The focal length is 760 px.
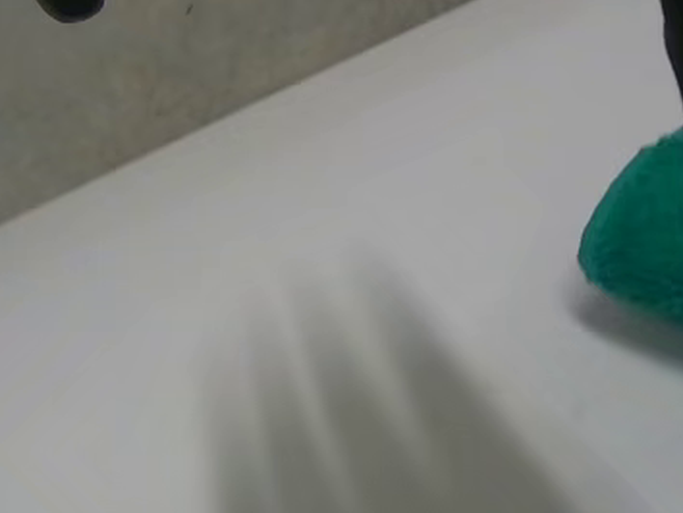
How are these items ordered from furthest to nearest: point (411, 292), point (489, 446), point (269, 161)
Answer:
point (269, 161), point (411, 292), point (489, 446)

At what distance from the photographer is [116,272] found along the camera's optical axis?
1.618ft

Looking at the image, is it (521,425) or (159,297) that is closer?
(521,425)

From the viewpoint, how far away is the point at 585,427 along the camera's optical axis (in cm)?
24.6

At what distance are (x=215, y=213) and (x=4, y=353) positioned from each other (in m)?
0.15

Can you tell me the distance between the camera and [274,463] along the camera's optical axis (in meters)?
0.29

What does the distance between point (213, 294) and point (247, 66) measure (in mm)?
323

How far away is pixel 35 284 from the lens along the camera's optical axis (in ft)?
1.75

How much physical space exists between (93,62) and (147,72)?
0.150 ft

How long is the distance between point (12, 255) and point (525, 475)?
1.585 ft

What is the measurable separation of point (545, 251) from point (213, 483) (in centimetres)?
16.6

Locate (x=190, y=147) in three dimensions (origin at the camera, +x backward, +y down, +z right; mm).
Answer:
(-659, -96, -132)

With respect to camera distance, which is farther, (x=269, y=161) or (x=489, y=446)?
(x=269, y=161)

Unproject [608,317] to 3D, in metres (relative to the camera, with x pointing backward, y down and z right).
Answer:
(-0.282, 0.022, 0.099)

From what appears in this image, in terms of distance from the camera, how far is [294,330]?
35.8cm

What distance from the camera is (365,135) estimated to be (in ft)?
1.73

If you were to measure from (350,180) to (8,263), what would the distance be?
29.2 cm

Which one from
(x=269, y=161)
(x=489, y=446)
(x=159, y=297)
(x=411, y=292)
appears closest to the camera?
(x=489, y=446)

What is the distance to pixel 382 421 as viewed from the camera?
285 mm

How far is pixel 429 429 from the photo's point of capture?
0.27 metres

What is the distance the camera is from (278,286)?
398 mm

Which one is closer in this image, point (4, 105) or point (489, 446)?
point (489, 446)

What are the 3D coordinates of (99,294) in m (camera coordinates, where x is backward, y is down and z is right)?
(-0.478, 0.023, -0.150)
